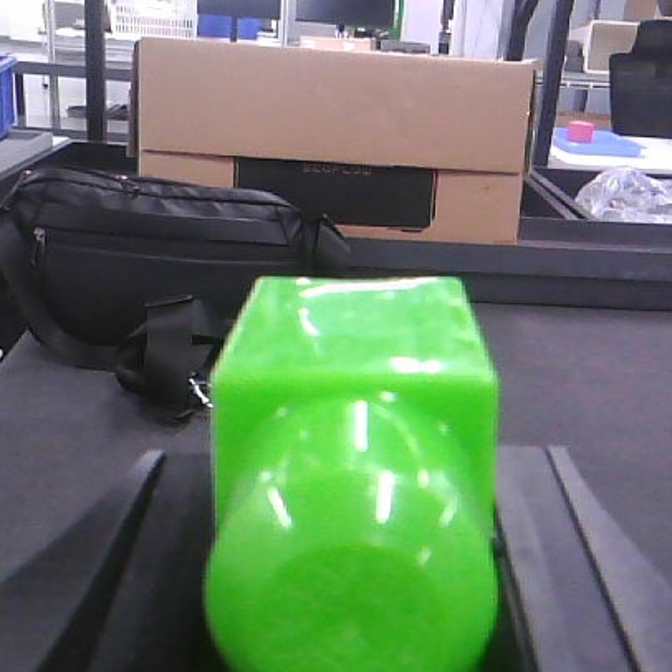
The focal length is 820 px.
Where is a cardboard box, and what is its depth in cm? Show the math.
Pixel: (394, 144)
Edge pixels: (140, 128), (527, 154)
Size in the image = sqrt((527 - 140)^2 + (154 - 128)^2) = 388 px
True size: about 44.6 cm
Distance from the camera = focal length * true size / size in the image = 820 * 44.6 / 388 = 94.3 cm
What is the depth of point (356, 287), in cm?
10.8
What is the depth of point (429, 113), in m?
0.938
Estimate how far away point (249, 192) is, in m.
0.844
